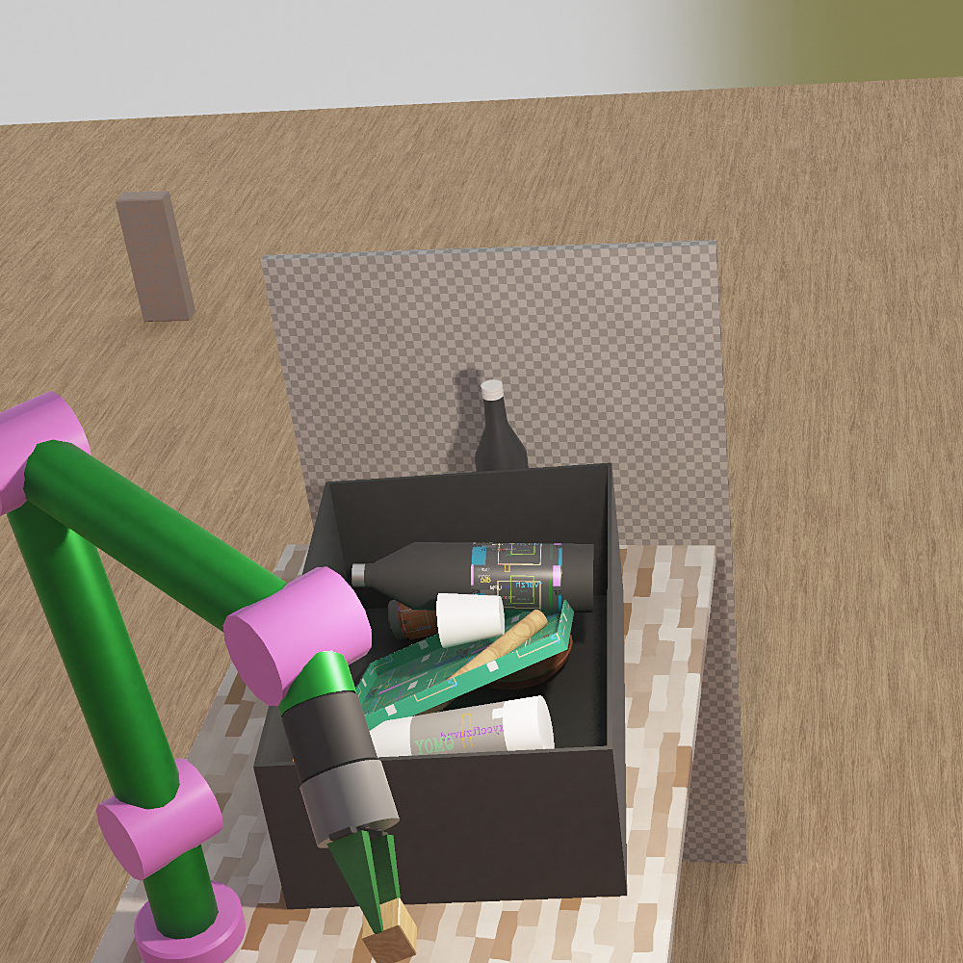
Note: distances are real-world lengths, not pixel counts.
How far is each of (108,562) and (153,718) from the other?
241.2cm

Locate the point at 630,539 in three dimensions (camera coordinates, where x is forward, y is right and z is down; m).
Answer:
(2.853, 0.238, 0.093)

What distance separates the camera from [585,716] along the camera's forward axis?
233.4 centimetres

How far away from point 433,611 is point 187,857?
60.2 centimetres

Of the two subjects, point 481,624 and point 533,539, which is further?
point 533,539

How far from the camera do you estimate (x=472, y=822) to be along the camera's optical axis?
2.011 metres

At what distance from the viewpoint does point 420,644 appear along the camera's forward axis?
8.008 ft

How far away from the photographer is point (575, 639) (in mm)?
2478

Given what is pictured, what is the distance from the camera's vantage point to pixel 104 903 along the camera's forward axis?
10.776ft

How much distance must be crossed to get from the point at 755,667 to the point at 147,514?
2147 millimetres

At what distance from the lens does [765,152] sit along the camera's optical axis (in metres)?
5.980

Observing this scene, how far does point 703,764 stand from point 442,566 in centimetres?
98.9

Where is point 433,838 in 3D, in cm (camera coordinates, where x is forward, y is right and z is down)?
(202.7, -5.4, 40.5)

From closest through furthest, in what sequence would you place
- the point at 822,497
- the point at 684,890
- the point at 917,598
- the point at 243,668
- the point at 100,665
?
the point at 243,668, the point at 100,665, the point at 684,890, the point at 917,598, the point at 822,497

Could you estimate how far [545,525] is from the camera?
2504 millimetres

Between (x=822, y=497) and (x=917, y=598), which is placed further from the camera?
(x=822, y=497)

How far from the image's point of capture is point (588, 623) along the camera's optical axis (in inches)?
98.69
